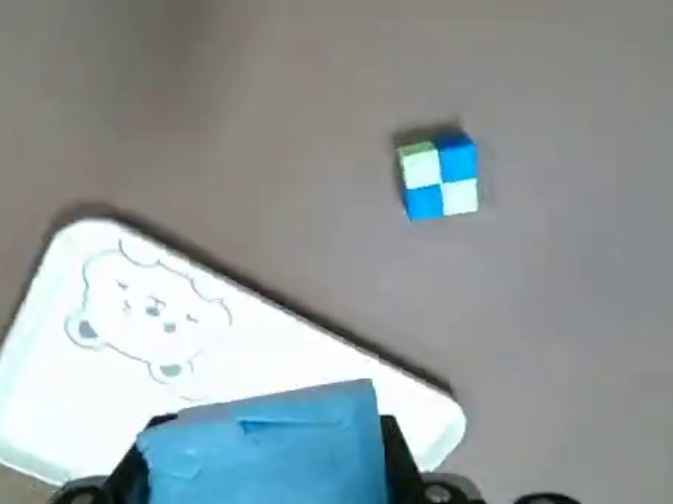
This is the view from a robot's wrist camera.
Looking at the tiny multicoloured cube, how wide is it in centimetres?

4.1

